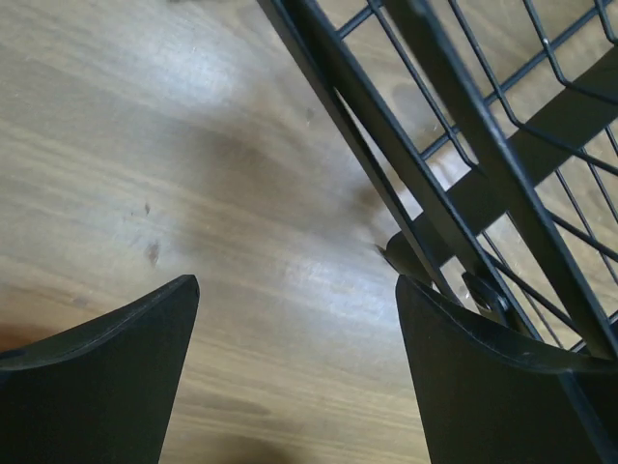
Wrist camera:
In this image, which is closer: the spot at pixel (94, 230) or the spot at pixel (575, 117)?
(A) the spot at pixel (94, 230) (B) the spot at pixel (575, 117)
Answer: B
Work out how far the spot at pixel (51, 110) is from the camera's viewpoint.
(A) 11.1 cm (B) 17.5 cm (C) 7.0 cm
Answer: B
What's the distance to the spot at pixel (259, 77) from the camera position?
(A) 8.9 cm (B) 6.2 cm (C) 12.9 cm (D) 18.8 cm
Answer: D
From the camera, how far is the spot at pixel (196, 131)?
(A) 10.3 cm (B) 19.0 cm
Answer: B
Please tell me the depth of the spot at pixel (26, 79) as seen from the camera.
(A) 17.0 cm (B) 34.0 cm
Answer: A
